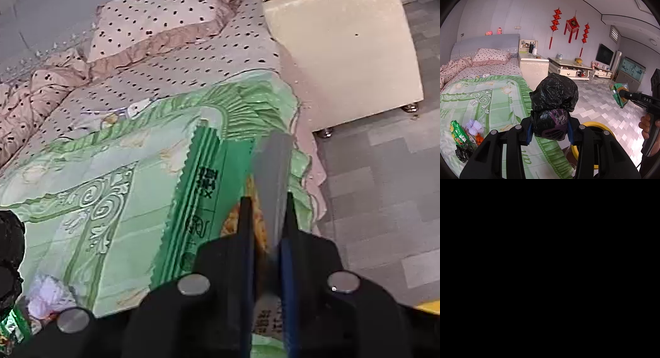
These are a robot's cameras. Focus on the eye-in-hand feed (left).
the camera and the spot at (x=48, y=213) less than 200 cm apart? Reply YES or NO.
YES.
Estimate the depth separation of the spot at (x=64, y=26) relative to the spot at (x=352, y=191). Report lengths in cm. Number only.
93.1
Estimate how far from the lens the spot at (x=8, y=204) is. Report lengths in cm. Number only.
99.7
